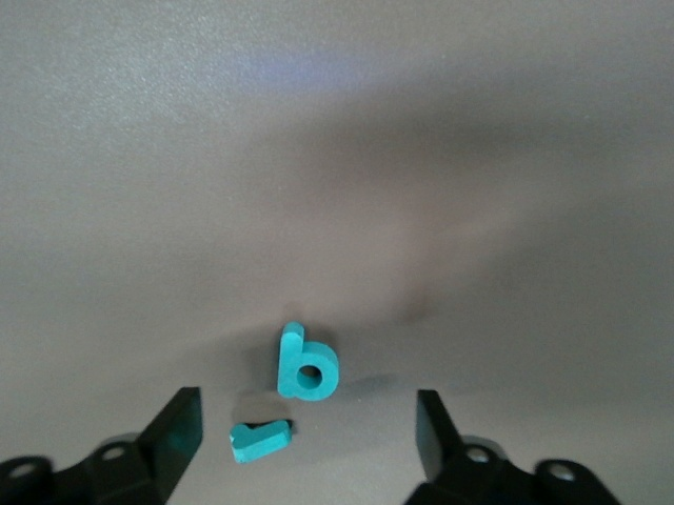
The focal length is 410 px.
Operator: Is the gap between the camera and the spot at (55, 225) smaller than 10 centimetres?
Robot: nope
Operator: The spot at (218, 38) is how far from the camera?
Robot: 12.8 centimetres
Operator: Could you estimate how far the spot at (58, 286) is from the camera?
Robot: 16.2 centimetres
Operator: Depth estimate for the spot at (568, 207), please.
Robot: 14.3 centimetres
